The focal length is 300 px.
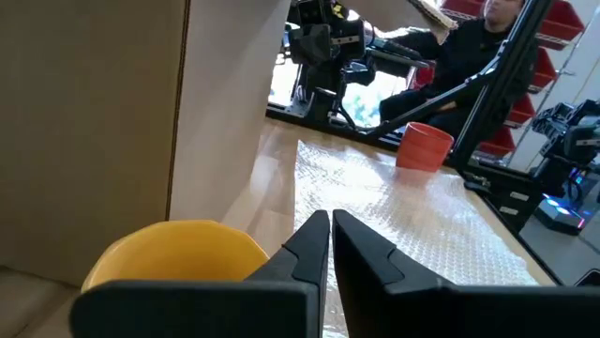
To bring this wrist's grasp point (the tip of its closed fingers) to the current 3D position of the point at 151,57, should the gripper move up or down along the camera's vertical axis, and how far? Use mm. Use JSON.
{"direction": "up", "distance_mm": 79}

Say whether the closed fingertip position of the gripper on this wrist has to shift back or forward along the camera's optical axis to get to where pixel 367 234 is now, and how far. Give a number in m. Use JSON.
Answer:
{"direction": "back", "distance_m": 0.026}

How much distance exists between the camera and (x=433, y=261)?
379mm

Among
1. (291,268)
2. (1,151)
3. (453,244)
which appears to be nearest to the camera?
(291,268)

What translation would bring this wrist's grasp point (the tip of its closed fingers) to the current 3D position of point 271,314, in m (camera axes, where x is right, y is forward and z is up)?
(-0.014, -0.074, 0.002)

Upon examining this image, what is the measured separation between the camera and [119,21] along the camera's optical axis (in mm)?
151

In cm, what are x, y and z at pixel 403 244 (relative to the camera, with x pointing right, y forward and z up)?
(13.3, 40.0, -9.5)

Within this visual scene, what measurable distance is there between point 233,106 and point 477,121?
67.1 centimetres

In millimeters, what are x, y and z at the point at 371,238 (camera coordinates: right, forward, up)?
(18, 80, -18)

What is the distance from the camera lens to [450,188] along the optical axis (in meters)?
0.614

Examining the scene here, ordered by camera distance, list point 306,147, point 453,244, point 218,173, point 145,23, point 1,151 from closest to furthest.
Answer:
1. point 145,23
2. point 1,151
3. point 218,173
4. point 453,244
5. point 306,147

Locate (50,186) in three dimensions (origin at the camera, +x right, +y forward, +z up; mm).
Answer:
(-171, 203, -9)

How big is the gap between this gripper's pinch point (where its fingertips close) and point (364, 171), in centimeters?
49.4

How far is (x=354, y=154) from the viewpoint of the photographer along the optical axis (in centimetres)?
65.9

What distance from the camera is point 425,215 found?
489 millimetres

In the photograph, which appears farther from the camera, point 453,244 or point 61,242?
point 453,244

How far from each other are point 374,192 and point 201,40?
1.328ft

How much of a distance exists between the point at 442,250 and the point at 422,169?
273 mm

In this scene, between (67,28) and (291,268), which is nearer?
(291,268)

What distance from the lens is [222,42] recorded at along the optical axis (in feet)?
0.668

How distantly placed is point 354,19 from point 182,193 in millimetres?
474

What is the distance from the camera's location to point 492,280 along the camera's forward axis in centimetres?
37.6

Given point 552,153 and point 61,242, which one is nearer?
point 61,242

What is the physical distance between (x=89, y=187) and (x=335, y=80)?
22.58 inches

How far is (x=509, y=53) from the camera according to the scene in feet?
2.179

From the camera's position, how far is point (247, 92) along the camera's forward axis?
0.302 metres

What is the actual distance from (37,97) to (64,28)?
4.8cm
